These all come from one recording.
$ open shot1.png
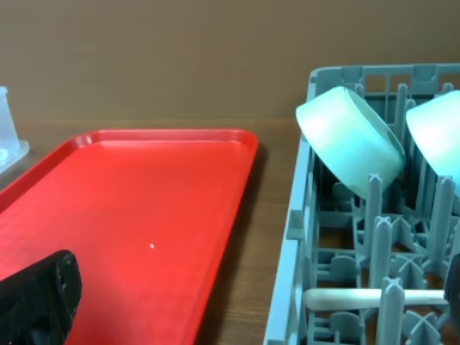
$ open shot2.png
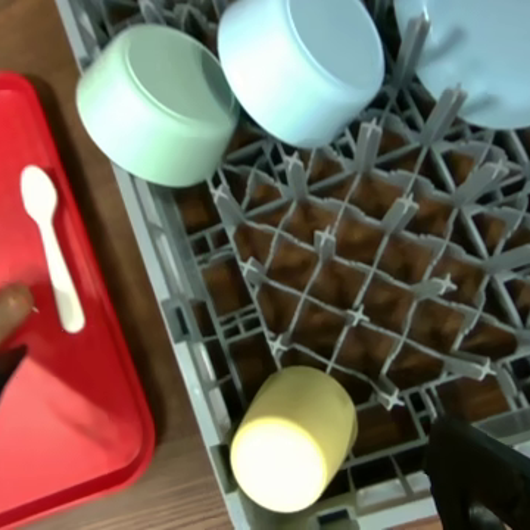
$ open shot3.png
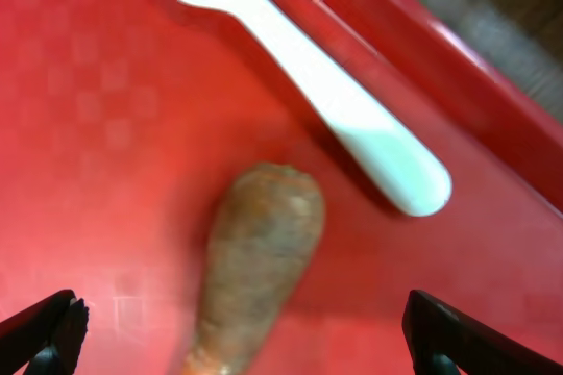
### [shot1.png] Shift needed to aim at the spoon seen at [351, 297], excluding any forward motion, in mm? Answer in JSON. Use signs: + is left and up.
{"left_mm": -60, "up_mm": -145}

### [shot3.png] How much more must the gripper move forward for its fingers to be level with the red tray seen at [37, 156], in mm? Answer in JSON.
{"result_mm": 62}

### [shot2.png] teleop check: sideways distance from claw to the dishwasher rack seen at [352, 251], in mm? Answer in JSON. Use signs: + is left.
{"left_mm": -117}

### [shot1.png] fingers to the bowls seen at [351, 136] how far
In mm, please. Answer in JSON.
{"result_mm": 252}

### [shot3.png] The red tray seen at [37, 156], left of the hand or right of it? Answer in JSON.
{"result": "left"}

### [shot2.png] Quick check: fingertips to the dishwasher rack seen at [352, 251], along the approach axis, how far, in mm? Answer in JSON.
{"result_mm": 272}

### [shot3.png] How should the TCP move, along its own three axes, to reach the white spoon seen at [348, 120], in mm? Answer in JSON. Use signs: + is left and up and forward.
{"left_mm": -38, "up_mm": 41, "forward_mm": 49}

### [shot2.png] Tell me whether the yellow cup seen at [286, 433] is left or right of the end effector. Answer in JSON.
{"result": "right"}

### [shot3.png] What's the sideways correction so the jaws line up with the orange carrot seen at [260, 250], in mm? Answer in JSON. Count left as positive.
{"left_mm": -5}

